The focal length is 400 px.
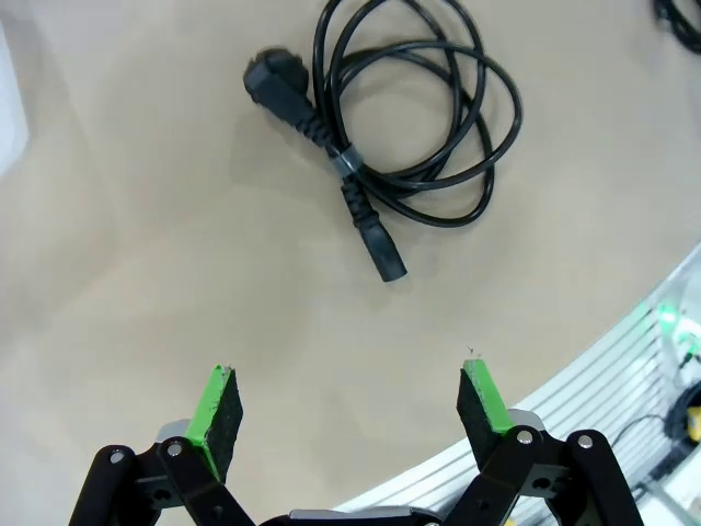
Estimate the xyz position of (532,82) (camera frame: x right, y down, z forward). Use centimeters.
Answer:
(13.4, -13.7, 24.6)

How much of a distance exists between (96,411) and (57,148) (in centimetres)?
19.1

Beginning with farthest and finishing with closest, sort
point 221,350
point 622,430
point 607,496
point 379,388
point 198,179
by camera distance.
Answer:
point 622,430 > point 379,388 > point 221,350 > point 198,179 > point 607,496

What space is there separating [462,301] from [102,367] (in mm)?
260

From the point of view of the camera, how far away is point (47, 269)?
0.719 feet

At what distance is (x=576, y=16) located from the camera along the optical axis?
241 millimetres

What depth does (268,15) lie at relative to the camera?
21.4 cm

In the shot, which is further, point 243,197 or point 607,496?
point 243,197

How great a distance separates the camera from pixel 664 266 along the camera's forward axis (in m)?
0.297

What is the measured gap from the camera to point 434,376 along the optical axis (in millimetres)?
275

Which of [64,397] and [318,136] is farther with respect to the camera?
[64,397]

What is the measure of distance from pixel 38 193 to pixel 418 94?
0.874ft

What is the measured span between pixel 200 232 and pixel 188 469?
17.2 cm

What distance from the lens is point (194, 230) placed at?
0.232 m

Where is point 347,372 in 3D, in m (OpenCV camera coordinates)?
(-0.001, 0.069, 0.265)

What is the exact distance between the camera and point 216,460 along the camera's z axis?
104 millimetres

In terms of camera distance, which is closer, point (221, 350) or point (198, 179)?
point (198, 179)

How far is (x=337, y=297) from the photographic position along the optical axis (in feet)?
0.832

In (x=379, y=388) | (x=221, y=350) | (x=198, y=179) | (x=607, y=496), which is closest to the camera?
(x=607, y=496)

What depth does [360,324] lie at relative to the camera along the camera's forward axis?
259 millimetres

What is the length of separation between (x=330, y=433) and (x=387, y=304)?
10.4 cm

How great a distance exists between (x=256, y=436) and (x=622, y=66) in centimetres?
42.7

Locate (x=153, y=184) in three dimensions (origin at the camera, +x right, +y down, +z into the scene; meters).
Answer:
(-0.122, -0.054, 0.223)
